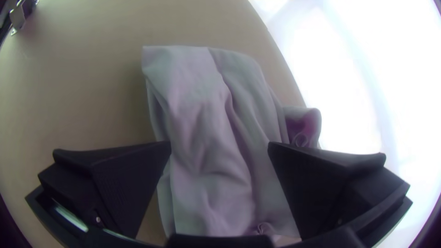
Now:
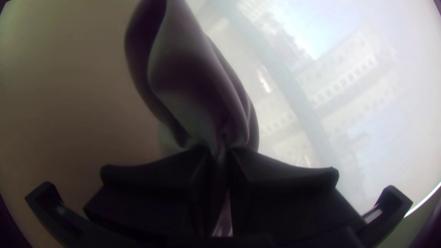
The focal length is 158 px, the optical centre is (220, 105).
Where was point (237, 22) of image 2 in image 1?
[333, 18]
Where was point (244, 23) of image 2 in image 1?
[340, 20]
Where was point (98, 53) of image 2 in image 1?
[201, 24]
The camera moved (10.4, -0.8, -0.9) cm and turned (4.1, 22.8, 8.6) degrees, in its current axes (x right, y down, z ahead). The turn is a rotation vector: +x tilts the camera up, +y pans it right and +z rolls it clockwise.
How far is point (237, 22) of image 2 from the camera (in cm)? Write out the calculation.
Match in image 1: (333, 18)
Lens distortion: too large to triangulate
Depth by eye ≈ 52.8 cm
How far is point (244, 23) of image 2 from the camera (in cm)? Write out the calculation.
Match in image 1: (340, 20)
Lens distortion: too large to triangulate
Depth by eye ≈ 51.4 cm
